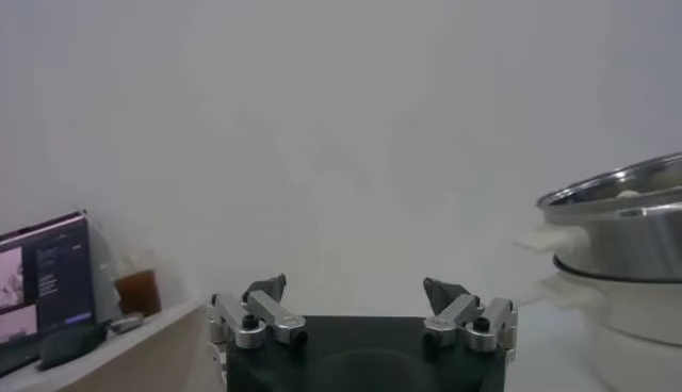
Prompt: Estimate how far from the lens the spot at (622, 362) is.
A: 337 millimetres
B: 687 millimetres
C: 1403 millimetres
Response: A

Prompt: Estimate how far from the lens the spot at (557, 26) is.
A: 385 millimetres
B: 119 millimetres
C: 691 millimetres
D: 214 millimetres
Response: C

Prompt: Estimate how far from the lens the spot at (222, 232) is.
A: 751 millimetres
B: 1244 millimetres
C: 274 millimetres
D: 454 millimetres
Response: A

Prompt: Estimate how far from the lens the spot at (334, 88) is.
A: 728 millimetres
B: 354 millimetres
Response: A

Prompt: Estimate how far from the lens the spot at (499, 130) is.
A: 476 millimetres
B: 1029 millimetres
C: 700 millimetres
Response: C

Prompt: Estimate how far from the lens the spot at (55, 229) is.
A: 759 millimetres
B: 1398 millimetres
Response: A

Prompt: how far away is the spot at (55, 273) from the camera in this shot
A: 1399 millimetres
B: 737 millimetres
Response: B

